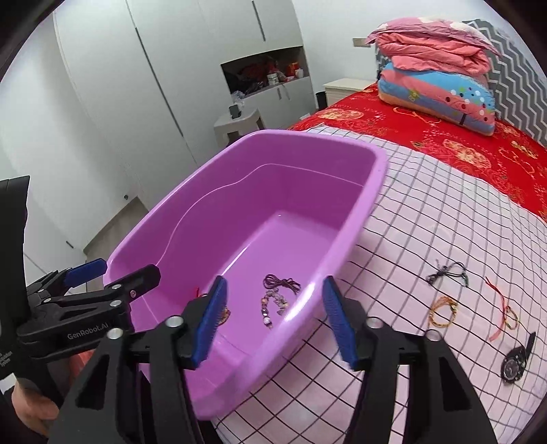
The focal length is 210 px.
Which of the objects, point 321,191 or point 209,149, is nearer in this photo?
point 321,191

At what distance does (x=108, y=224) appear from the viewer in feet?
5.45

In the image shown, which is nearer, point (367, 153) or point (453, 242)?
point (367, 153)

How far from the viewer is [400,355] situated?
6.2 cm

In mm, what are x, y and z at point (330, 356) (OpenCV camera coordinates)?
(80, 178, 258)

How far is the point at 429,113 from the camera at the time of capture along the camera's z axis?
0.68 meters

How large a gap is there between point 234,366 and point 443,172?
2.225 feet

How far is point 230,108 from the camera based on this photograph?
1.20 m

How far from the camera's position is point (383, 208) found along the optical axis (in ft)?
1.33

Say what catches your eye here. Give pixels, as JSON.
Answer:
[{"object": "thin yellow bracelet", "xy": [443, 310]}, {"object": "black cord", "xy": [448, 272]}, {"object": "red string bracelet", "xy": [504, 313]}, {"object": "black watch", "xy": [516, 362]}]

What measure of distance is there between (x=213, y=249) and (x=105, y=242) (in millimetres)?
1934

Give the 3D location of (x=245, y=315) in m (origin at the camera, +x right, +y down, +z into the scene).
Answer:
(-0.048, 0.138, 0.329)

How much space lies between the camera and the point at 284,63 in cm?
177.5

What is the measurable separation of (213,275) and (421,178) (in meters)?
0.55

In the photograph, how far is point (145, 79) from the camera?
0.91 metres

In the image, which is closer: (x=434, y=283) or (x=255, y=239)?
(x=434, y=283)

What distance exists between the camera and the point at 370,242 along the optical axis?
1.185 ft

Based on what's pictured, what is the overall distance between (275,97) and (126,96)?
51.99 inches
